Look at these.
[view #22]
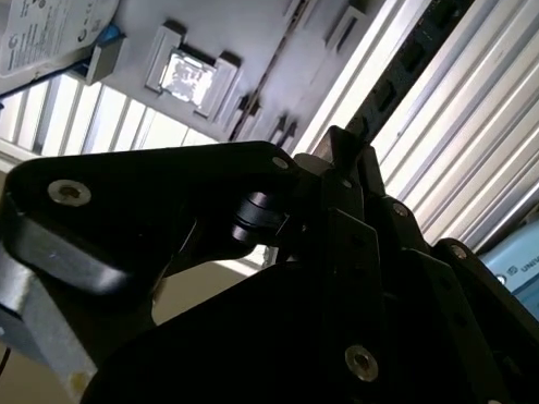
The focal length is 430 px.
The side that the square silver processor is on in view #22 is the left.
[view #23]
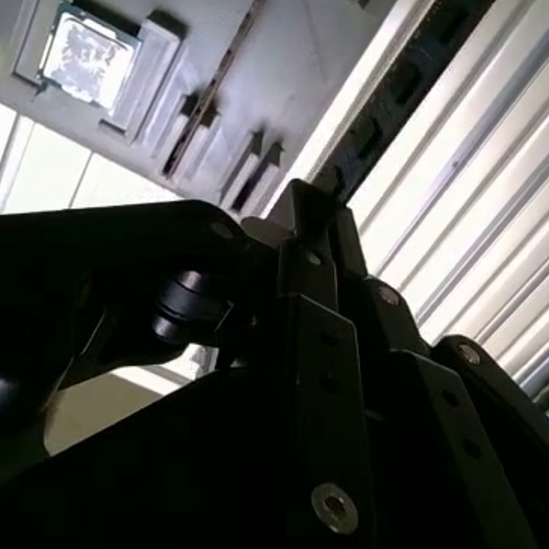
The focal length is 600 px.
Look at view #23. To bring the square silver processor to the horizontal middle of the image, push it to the right.
